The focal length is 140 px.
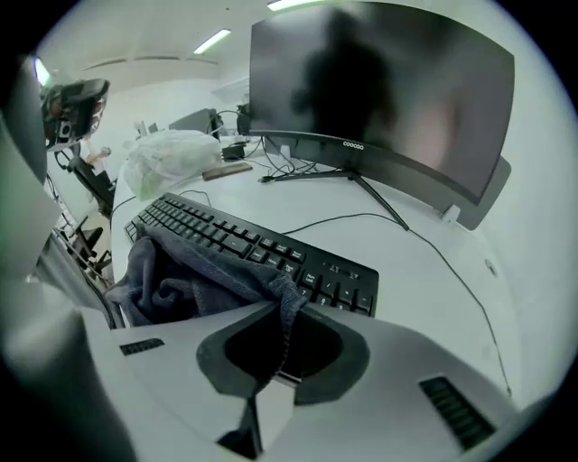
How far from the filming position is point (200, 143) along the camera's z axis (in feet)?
1.085

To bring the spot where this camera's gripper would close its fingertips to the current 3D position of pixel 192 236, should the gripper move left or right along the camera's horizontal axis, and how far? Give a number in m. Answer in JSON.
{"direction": "left", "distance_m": 0.120}

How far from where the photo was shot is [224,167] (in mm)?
416

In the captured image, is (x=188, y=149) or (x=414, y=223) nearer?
(x=414, y=223)

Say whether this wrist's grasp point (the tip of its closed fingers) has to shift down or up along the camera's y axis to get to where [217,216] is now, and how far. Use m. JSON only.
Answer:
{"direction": "up", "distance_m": 0.077}

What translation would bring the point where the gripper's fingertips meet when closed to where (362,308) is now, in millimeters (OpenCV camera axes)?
(84, 26, 13)

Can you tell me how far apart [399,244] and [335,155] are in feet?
1.050

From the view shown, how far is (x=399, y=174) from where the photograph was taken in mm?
310

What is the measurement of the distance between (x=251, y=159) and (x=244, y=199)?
1.081 feet

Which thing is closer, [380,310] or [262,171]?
[380,310]

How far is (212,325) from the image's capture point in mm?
60

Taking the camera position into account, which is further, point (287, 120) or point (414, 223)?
point (287, 120)

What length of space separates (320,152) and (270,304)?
0.453m

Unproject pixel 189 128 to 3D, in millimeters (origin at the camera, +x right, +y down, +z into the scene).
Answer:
(-672, -701, 668)

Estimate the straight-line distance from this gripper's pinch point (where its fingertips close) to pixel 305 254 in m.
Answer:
0.058

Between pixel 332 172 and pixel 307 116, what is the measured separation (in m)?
0.157

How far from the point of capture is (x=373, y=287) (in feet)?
0.431

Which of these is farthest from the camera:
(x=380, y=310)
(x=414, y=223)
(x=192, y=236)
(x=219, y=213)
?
(x=414, y=223)

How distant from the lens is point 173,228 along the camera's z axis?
0.173 metres

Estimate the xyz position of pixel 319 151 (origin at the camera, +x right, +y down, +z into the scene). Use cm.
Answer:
(10.0, -26.3, 39.9)

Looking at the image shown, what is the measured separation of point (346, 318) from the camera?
70mm

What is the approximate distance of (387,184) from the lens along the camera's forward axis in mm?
348

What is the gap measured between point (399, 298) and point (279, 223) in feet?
0.667

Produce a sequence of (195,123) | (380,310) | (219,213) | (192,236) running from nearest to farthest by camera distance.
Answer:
(380,310) → (192,236) → (219,213) → (195,123)

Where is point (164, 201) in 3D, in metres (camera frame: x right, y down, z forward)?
(-0.261, -0.064, 0.226)

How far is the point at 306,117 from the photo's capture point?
0.863 feet

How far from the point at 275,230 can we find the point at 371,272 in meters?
0.144
